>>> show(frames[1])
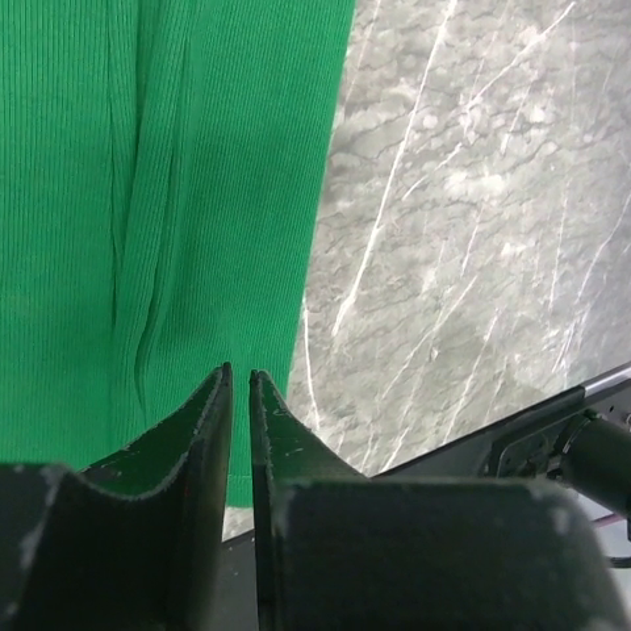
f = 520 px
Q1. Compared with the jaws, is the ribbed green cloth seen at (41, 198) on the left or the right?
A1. Left

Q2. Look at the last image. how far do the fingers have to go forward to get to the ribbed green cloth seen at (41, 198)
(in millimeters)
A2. About 59mm

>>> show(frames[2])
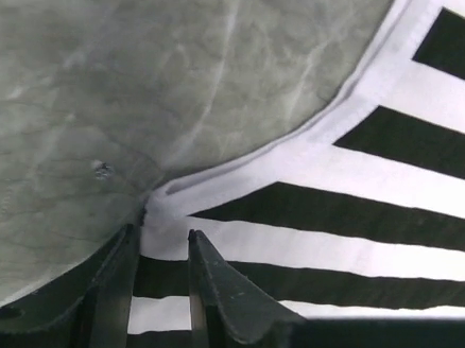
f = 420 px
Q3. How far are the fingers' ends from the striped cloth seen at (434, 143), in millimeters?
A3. About 125mm

